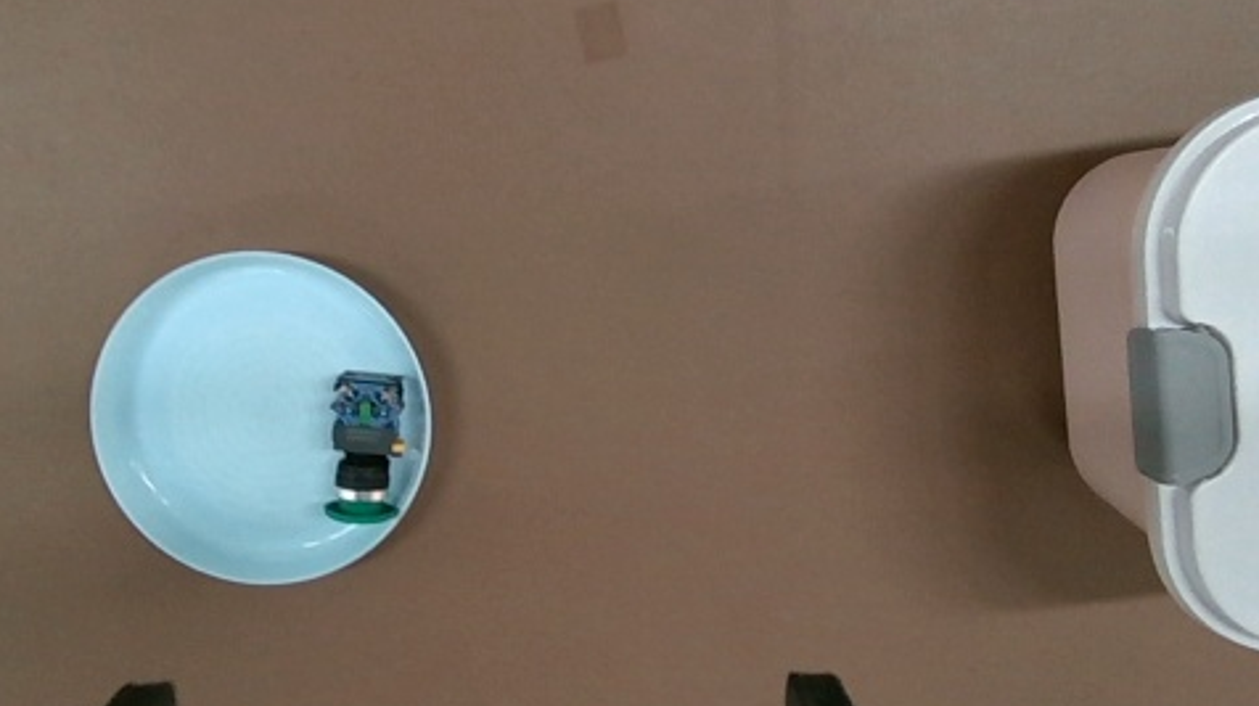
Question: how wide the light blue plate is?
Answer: 18.5 cm

